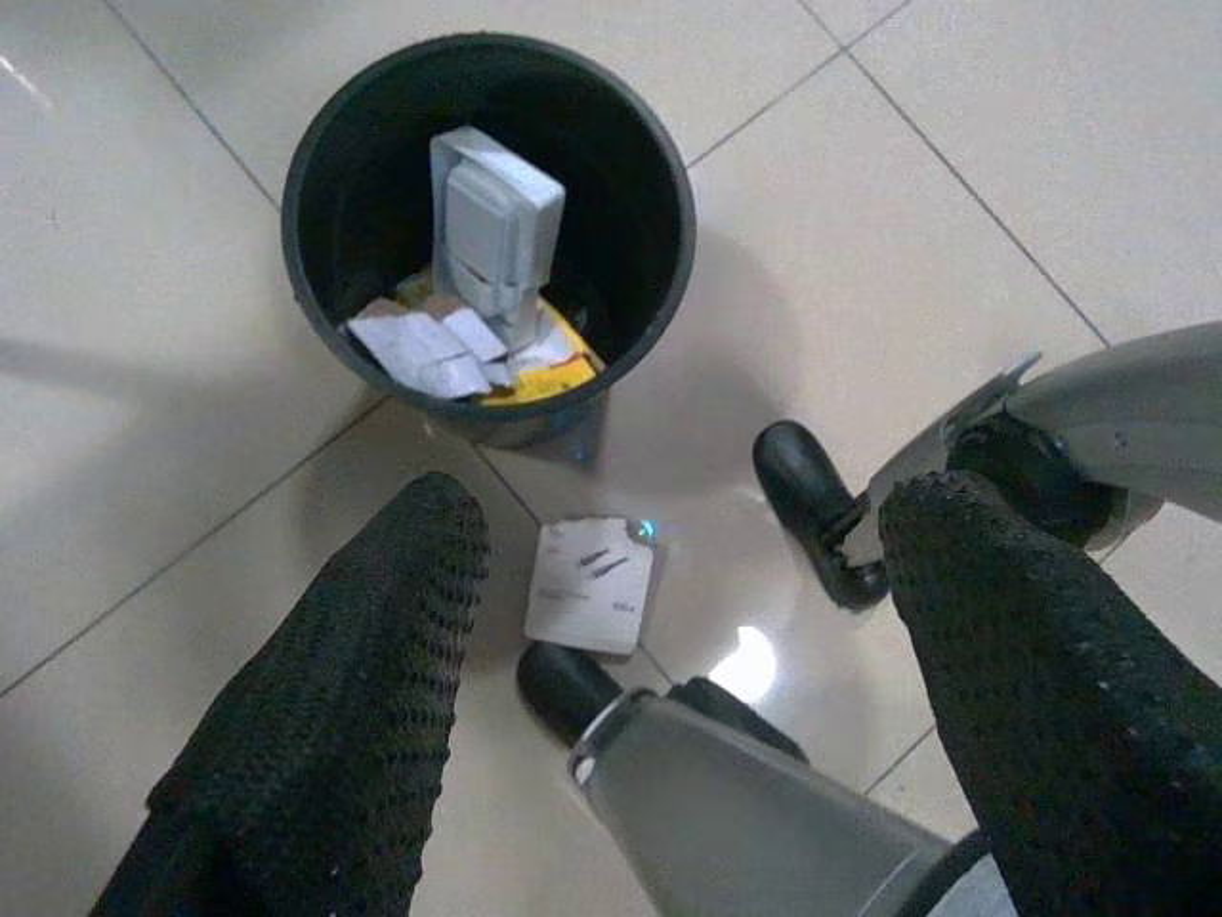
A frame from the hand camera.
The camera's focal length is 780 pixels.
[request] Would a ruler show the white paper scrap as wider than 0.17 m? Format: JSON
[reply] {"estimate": false}
